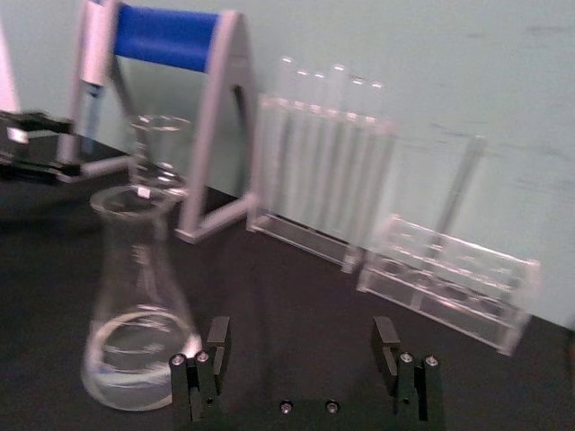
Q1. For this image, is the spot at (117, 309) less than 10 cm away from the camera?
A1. No

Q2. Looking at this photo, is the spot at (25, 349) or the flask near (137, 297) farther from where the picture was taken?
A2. The spot at (25, 349)

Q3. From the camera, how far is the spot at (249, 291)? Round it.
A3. 38 cm

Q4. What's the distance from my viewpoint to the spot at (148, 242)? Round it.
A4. 23 cm

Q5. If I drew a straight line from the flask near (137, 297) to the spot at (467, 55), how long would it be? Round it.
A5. 38 cm

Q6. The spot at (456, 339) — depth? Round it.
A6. 35 cm

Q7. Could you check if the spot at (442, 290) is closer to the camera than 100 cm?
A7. Yes

